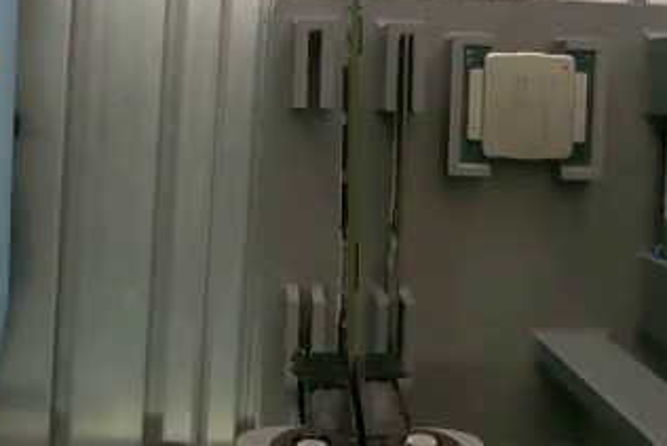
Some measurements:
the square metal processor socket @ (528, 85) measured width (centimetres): 3.8
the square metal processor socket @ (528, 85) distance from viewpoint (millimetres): 340
